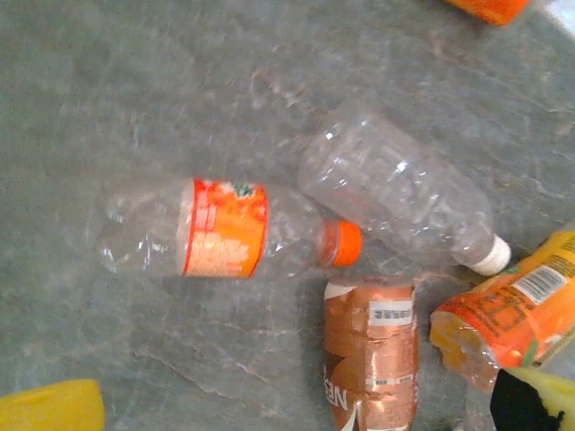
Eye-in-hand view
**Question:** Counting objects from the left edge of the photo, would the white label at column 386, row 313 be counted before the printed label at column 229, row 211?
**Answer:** no

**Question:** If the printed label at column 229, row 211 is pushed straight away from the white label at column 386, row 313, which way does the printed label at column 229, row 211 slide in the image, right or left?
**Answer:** left

